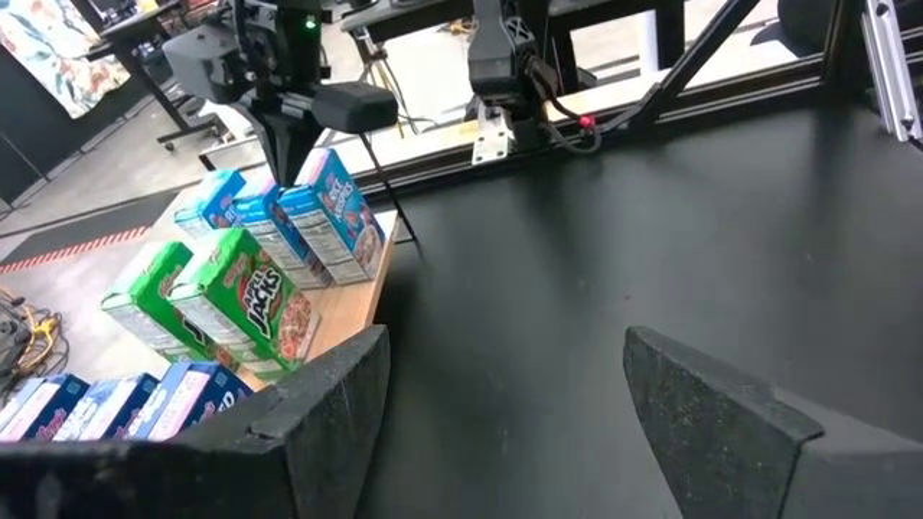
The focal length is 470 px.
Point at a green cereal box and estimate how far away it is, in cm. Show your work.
Pixel: (235, 294)
Edge pixels: (215, 338), (282, 271)
Apparent size = sqrt((282 - 215)^2 + (338 - 271)^2) = 95 px
Actual size ≈ 7.9 cm
Depth = focal length * actual size / apparent size = 470 * 7.9 / 95 = 39.1 cm
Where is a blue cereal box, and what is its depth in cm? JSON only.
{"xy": [199, 389], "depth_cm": 26.6}
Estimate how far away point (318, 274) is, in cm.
48.7
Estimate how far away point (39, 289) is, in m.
2.985
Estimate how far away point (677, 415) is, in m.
0.084
